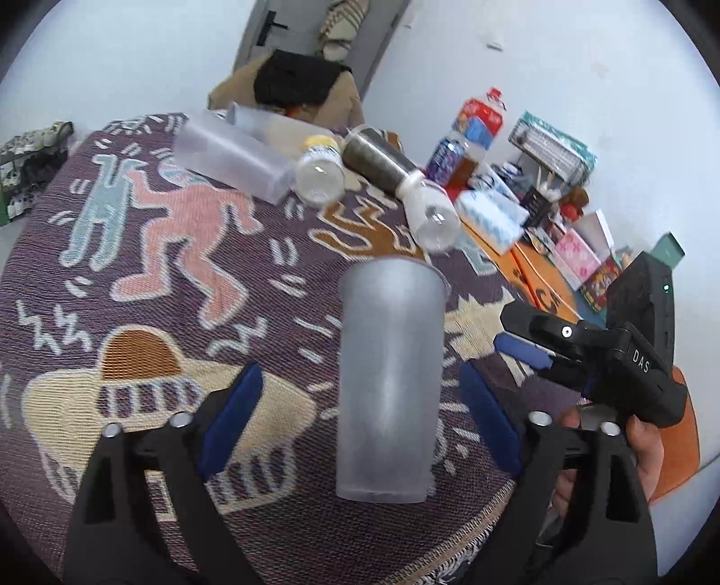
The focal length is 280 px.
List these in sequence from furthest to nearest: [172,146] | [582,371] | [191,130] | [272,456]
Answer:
[172,146] > [191,130] > [582,371] > [272,456]

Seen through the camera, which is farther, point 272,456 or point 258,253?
point 258,253

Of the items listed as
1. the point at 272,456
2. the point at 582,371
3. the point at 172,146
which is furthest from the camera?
the point at 172,146

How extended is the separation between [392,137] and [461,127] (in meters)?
0.187

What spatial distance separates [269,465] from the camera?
0.468 feet

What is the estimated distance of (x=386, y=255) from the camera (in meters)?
0.330

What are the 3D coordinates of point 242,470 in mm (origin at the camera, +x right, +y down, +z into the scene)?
(-72, 112, 133)

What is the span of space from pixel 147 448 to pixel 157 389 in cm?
11.3

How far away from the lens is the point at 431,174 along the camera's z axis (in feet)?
1.984

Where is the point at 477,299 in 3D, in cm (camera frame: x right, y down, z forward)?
(15.6, 1.4, 34.6)

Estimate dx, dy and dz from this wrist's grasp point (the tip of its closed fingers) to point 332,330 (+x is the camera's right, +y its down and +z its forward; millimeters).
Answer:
(-23, 0, 99)

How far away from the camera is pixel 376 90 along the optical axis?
147.6cm

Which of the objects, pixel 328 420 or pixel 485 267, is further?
pixel 485 267

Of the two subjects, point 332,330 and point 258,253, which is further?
point 258,253

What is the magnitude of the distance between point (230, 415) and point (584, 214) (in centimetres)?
93.6

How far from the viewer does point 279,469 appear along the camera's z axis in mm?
143

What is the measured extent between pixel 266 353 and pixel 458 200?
469 millimetres

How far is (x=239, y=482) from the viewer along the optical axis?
127 millimetres

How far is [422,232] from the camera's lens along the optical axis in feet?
1.151

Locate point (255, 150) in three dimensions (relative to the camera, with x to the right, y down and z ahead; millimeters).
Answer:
(-124, -164, 283)

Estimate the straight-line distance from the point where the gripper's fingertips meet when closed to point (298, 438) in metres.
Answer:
0.083

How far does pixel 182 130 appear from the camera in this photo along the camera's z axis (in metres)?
0.245

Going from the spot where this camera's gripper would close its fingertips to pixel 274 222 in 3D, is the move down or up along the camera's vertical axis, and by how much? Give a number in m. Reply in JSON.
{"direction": "up", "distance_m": 0.110}

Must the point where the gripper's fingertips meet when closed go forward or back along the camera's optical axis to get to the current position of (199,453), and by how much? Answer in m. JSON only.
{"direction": "back", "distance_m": 0.071}

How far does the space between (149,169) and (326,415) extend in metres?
0.383

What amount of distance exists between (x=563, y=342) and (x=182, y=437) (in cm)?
17.1

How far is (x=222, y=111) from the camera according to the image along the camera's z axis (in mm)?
392
